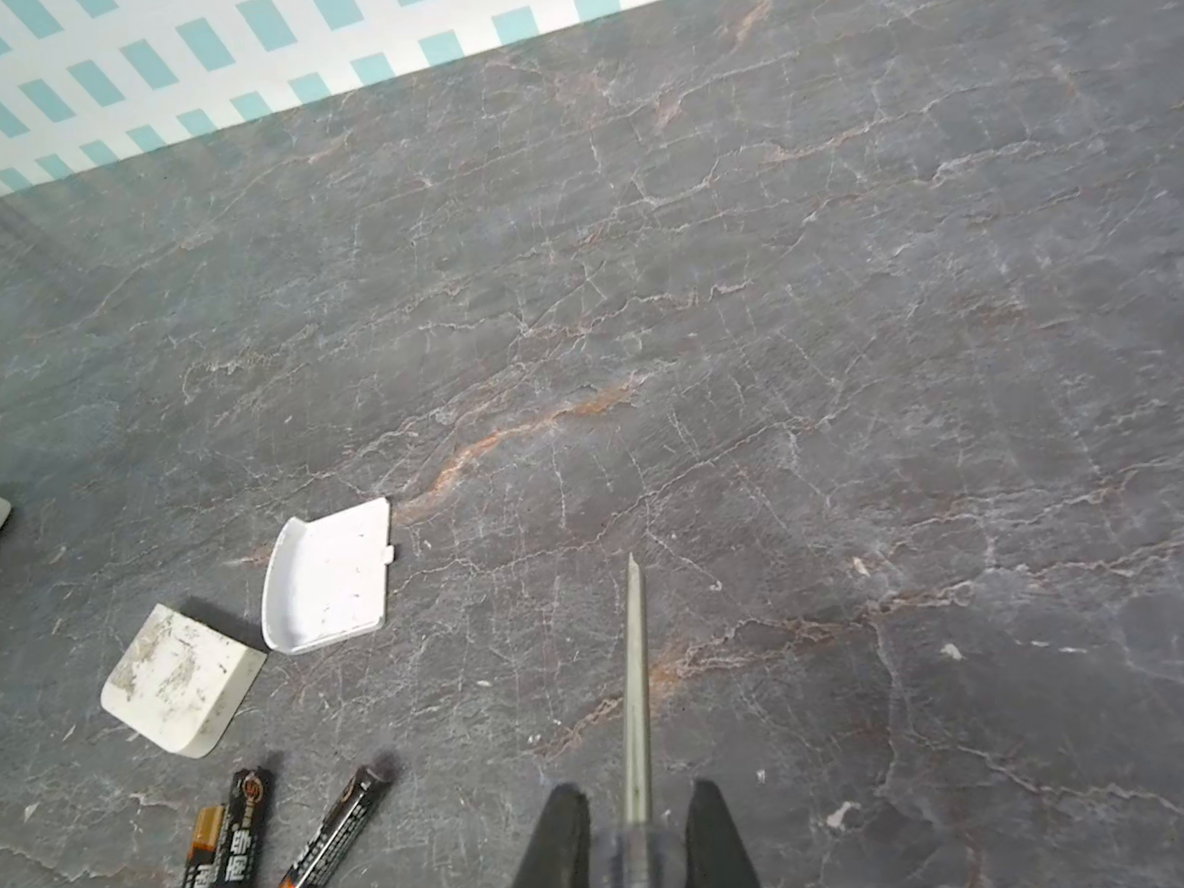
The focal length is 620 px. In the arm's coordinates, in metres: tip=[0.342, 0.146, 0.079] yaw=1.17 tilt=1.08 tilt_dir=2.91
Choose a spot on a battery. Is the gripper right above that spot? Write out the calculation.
Battery: pixel (249, 792)
Where the gripper would land: (633, 828)
Offset right in the image ≈ -0.144 m
Offset up in the image ≈ 0.020 m
Image right, in the arm's axes = (cos(yaw), sin(yaw)) = (cos(1.17), sin(1.17)) = (0.390, 0.921)
Image up, in the arm's axes = (-sin(yaw), cos(yaw)) = (-0.921, 0.390)
Move = offset right × image right + offset up × image up = -0.144 × (0.390, 0.921) + 0.020 × (-0.921, 0.390) = (-0.075, -0.125) m
Goal = tip + move = (0.342, 0.146) + (-0.075, -0.125) = (0.267, 0.021) m
Distance to move = √((-0.075)² + (-0.125)²) = 0.146 m
Lined up (within 0.02 m)? 0.146 ≥ 0.02, so no
